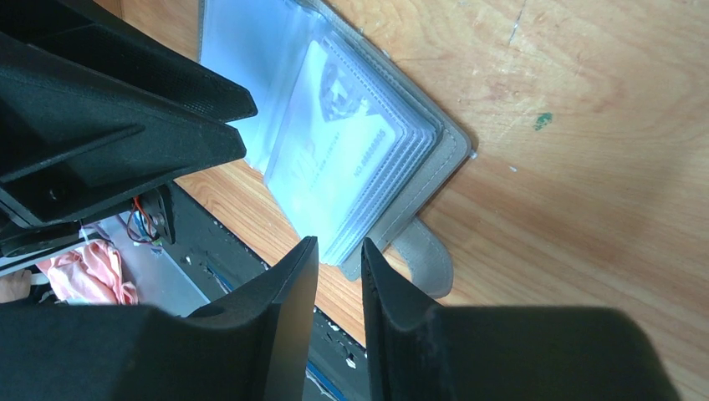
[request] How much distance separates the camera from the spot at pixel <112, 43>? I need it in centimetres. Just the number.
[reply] 13.9
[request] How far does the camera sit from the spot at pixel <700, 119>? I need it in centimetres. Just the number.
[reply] 8.1
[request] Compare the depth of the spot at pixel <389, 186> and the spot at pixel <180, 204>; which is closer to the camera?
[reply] spot at pixel <389, 186>
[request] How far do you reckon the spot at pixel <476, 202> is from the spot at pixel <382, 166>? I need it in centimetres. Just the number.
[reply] 3.6
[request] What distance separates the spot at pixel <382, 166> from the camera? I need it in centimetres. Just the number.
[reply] 13.2
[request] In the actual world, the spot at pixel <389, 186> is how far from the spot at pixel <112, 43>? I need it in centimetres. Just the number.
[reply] 12.1
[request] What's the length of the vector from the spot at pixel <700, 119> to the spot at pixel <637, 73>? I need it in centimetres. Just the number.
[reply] 1.6
